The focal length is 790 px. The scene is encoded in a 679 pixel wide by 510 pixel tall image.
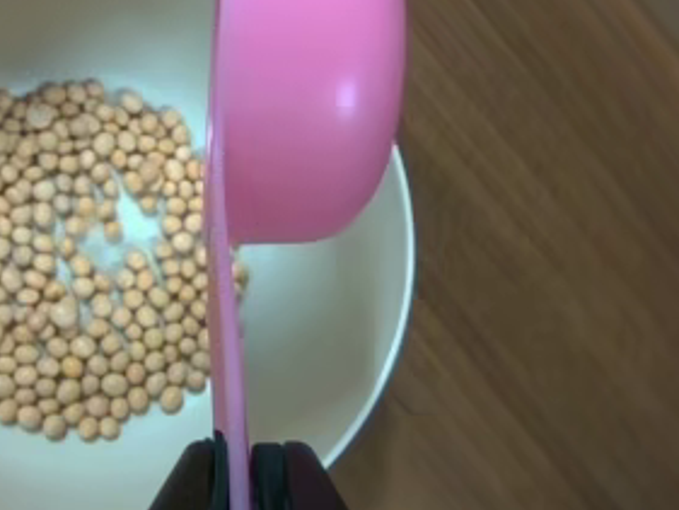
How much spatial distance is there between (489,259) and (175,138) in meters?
0.17

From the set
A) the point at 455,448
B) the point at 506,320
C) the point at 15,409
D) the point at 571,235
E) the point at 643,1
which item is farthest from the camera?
the point at 643,1

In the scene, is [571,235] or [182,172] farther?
[571,235]

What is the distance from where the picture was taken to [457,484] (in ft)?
1.11

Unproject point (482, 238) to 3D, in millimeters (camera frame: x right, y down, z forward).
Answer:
(64, -8, 368)

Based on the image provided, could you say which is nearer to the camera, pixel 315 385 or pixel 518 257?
pixel 315 385

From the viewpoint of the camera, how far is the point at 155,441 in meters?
0.24

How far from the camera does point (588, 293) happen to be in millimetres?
388

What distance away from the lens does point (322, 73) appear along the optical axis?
0.358 ft

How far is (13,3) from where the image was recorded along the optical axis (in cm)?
21.4

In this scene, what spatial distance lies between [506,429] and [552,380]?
34 millimetres

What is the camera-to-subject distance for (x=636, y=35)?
44.1 centimetres

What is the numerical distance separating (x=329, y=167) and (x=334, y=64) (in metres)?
0.01

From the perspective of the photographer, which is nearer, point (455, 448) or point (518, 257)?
point (455, 448)

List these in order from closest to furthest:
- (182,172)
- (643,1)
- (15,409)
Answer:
(15,409) < (182,172) < (643,1)

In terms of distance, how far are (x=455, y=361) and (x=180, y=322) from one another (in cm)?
13.9

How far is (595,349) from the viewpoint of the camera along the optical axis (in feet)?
1.26

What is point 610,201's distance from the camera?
0.41 meters

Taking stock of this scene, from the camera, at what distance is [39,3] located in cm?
21.9

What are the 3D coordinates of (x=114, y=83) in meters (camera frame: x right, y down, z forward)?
(-0.077, -0.058, 0.257)

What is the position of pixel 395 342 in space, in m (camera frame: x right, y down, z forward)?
(0.014, 0.023, 0.219)

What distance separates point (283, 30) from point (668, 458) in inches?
13.62

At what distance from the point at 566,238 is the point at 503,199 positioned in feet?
0.12
